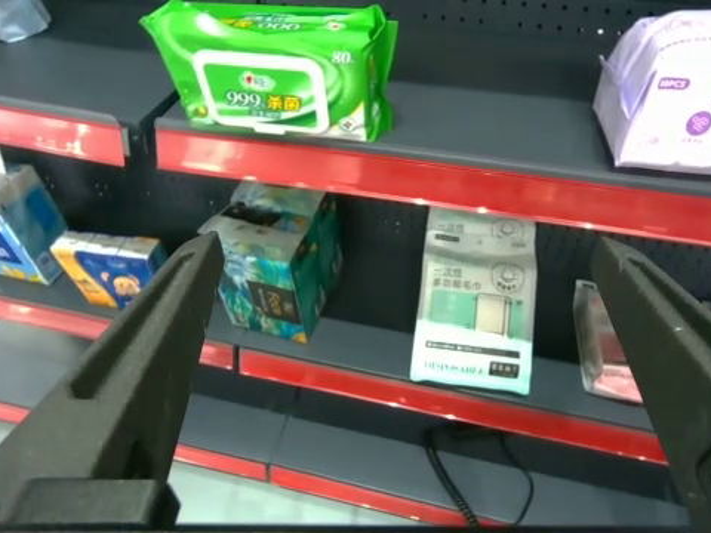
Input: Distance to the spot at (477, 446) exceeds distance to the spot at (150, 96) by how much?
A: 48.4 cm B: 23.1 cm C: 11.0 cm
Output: A
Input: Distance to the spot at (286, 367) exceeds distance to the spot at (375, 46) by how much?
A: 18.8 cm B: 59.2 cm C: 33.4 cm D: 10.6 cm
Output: C
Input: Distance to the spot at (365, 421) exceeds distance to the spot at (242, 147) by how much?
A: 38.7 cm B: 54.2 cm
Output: B
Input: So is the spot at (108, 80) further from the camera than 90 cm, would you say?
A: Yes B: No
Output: B
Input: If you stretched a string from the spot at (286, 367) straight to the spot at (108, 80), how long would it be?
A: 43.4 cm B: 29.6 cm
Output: A
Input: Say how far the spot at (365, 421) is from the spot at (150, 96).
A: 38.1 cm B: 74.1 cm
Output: B
